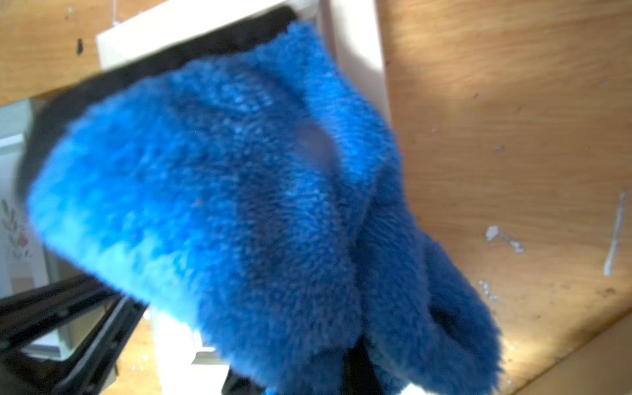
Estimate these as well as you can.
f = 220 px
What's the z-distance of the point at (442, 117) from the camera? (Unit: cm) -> About 9.8 centimetres.
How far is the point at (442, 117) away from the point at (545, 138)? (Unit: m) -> It comes to 0.040 metres.
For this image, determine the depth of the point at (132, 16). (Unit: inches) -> Maybe 5.3 inches.
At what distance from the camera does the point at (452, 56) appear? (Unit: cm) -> Looks like 9.5 centimetres.
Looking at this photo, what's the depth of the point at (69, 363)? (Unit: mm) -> Depth: 92 millimetres.
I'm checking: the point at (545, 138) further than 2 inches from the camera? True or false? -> true
